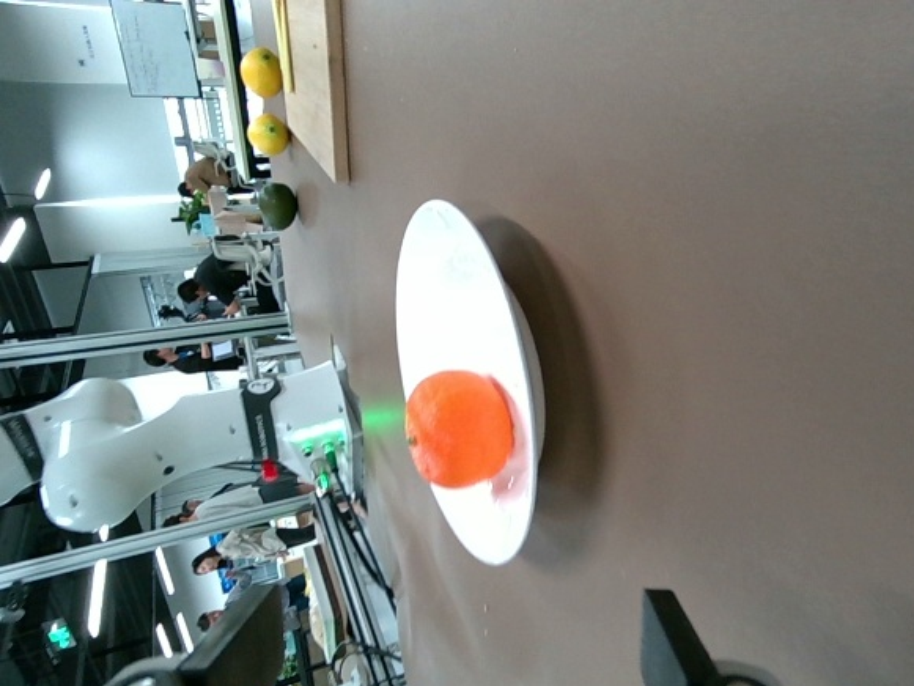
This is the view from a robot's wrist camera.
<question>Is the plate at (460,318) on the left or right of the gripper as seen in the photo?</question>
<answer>left</answer>
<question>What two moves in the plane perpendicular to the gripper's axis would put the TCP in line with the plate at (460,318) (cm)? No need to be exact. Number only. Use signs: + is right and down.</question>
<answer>-2, -7</answer>
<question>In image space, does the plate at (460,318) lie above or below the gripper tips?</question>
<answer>above</answer>
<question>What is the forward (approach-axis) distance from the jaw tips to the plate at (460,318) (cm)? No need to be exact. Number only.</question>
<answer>24</answer>
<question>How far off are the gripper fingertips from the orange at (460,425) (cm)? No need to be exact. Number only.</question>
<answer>19</answer>
